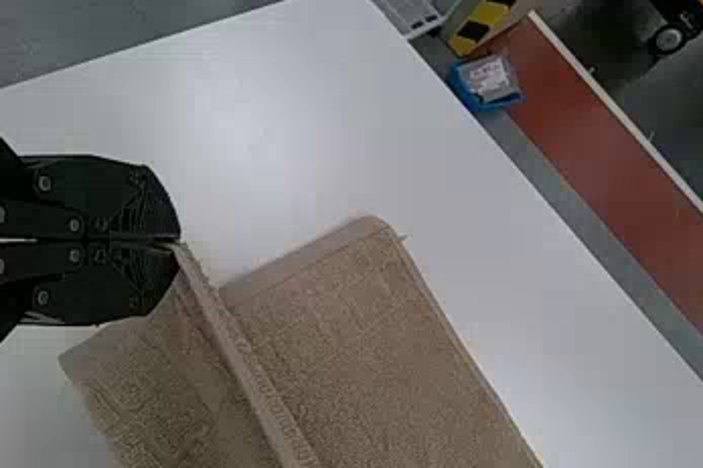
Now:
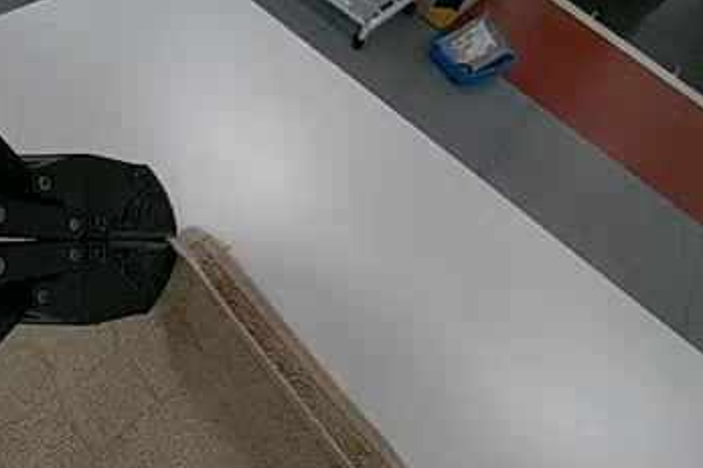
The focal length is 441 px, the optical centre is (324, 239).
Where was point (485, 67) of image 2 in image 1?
[495, 101]
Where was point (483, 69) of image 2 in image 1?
[493, 102]
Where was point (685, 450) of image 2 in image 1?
[685, 442]
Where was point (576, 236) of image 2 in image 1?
hidden
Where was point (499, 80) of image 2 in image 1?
[503, 114]
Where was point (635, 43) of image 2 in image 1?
[621, 104]
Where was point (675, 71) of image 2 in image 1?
[650, 137]
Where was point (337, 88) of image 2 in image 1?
[465, 126]
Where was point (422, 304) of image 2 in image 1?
[526, 308]
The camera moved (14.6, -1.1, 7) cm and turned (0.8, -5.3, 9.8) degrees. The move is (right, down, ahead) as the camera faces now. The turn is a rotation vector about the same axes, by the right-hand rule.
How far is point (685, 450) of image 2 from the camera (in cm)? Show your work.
In image 1: (685, 442)
Lens distortion: small
With the camera's turn undone = (685, 442) rotated by (-0.8, 5.3, -9.8) degrees = (795, 394)
Disparity in x = 795 - 685 = 110 px
Pixels from centre = 795 - 324 = 471 px
Depth = (focal length · move right - pixels from centre · move ahead) / disparity = (441 · 14.6 - 471 · 7) / 110 = (6438.6 - 3297) / 110 = 3141.6 / 110 = 28.6 cm
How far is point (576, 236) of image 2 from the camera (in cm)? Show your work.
In image 1: hidden, so can't triangulate
Depth ≈ 149.6 cm
